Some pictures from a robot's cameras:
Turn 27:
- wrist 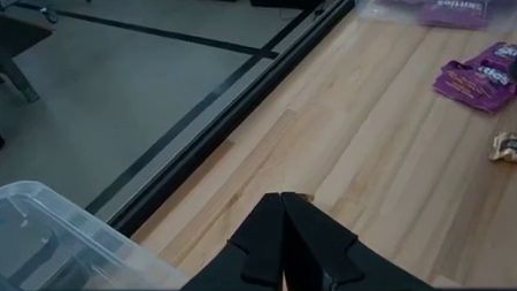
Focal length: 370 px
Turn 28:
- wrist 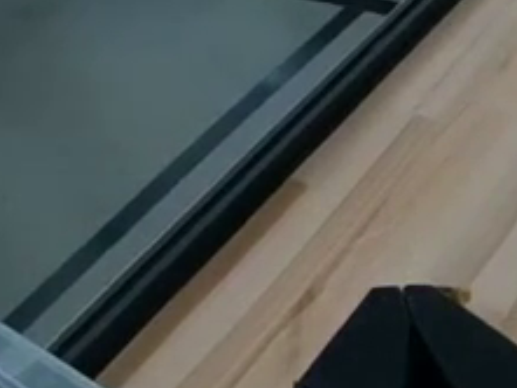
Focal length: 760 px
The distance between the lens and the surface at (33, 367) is 0.2m.
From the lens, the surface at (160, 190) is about 1.8m away.
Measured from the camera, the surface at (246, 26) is 2.3m away.
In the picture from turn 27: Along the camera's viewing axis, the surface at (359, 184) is 0.4m out.
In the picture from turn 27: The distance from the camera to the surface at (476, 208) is 0.3m.
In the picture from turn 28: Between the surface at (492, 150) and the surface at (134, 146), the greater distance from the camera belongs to the surface at (134, 146).
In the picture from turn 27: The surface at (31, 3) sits 3.6m from the camera.
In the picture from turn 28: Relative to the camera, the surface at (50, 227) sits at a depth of 1.9m.
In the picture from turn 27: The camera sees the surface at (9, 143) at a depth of 2.1m.
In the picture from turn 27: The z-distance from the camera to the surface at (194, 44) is 2.5m.
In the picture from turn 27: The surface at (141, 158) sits 1.7m from the camera.
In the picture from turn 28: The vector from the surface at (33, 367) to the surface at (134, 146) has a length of 1.8m.
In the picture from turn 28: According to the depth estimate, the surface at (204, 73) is 2.1m from the camera.
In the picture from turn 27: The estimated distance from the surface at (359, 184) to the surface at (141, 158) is 1.5m.
